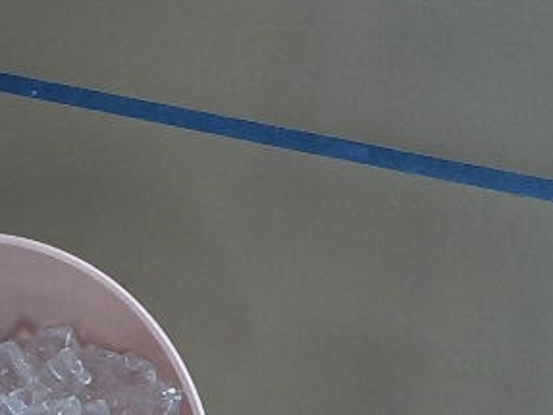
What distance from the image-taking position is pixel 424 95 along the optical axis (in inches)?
16.97

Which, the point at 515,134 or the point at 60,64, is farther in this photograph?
the point at 60,64

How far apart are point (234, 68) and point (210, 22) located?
1.11 inches

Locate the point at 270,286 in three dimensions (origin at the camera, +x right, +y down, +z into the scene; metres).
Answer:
(-0.003, 0.037, 0.425)

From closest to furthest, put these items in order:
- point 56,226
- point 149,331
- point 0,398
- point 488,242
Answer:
point 149,331
point 0,398
point 488,242
point 56,226

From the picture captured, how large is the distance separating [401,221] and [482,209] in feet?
0.125

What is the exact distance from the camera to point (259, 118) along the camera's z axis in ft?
1.441

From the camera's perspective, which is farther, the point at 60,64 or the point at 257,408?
the point at 60,64

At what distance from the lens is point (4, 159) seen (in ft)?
1.484

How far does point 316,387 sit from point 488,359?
0.259 ft

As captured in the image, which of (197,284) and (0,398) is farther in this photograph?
(197,284)

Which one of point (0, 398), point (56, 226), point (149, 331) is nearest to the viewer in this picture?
point (149, 331)

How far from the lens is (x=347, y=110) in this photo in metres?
0.434

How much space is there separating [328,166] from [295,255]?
4.6cm

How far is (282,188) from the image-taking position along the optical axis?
0.432 metres

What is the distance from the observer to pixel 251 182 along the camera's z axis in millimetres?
434

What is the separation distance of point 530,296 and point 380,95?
0.388 feet

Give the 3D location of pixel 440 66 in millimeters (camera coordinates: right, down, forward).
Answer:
(80, -69, 432)

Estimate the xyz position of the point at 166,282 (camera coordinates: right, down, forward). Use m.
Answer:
(-0.053, 0.036, 0.431)

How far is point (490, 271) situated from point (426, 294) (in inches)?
1.23

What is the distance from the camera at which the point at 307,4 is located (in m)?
0.446

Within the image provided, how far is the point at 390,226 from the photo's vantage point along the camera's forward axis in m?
0.422

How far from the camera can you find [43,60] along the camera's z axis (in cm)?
45.9
